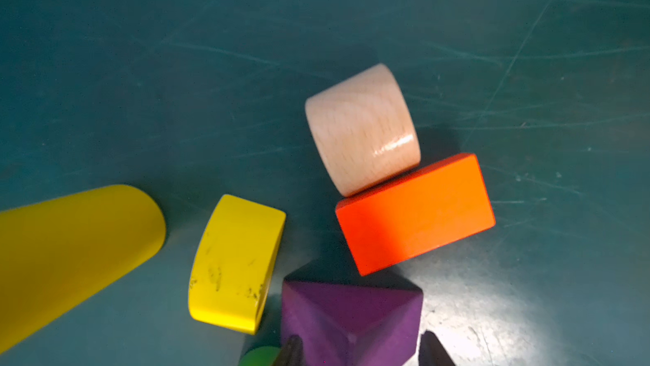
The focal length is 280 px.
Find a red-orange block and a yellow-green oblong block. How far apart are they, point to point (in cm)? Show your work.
Red-orange block: pixel (429, 208), depth ≈ 9.6 cm
Yellow-green oblong block: pixel (240, 241), depth ≈ 10.1 cm
Difference across the image ≈ 6.9 cm
Depth difference = 10.1 - 9.6 = 0.5 cm
Straight-line distance = sqrt(difference across the image^2 + depth difference^2) = sqrt(6.9^2 + 0.5^2) = 6.9 cm
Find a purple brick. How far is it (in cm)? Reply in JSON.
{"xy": [355, 325], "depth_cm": 9.1}
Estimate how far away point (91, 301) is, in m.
0.121
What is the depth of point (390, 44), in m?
0.099
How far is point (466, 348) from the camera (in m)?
0.123
